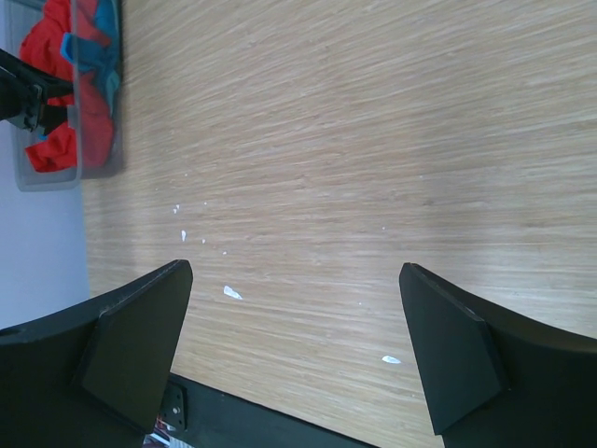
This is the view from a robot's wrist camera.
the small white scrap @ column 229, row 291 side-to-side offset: left: 9.3 cm
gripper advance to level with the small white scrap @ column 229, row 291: 16.3 cm
